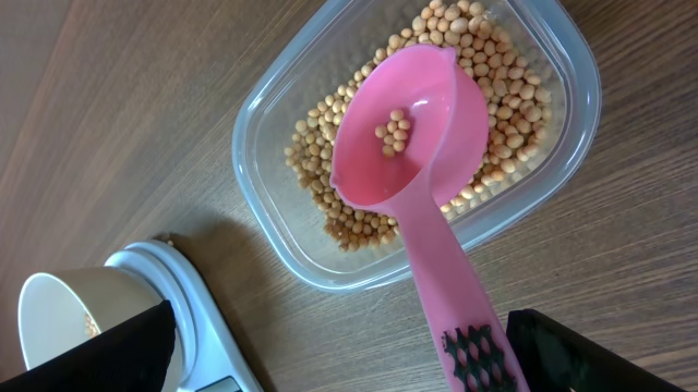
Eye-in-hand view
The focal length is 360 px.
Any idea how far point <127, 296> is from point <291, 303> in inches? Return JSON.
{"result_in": 5.1}
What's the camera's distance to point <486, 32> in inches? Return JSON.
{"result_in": 6.3}
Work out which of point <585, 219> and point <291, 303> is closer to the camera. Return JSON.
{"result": "point <585, 219>"}
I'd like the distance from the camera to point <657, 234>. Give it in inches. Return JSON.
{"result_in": 6.6}
